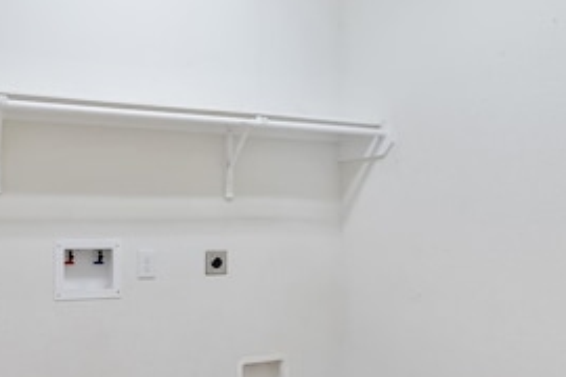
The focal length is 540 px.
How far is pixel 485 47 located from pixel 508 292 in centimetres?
92

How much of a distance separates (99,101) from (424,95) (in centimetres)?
137

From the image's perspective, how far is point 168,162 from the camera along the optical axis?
2.34 meters

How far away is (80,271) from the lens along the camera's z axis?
2094 mm

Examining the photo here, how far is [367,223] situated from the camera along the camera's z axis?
2748mm

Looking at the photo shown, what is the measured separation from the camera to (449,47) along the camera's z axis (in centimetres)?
248

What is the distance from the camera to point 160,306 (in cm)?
226

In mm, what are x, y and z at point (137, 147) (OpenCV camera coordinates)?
(-635, -173, 2260)

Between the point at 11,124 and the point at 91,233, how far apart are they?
21.0 inches

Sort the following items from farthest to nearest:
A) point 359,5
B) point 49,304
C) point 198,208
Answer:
point 359,5 → point 198,208 → point 49,304

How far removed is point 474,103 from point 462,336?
35.7 inches

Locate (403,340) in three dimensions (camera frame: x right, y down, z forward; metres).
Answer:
(0.50, 0.69, 2.54)

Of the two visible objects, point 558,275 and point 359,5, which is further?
point 359,5

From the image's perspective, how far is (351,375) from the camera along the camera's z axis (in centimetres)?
276

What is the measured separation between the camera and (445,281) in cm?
240

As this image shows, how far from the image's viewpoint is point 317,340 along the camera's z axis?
2.74 metres

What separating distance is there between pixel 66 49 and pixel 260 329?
1527mm

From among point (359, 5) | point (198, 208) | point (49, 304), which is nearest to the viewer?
point (49, 304)

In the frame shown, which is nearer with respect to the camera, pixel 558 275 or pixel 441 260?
pixel 558 275

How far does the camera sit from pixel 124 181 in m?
2.22

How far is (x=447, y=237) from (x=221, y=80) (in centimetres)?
118

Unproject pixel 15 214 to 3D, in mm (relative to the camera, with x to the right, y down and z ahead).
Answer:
(-1046, 97, 1935)
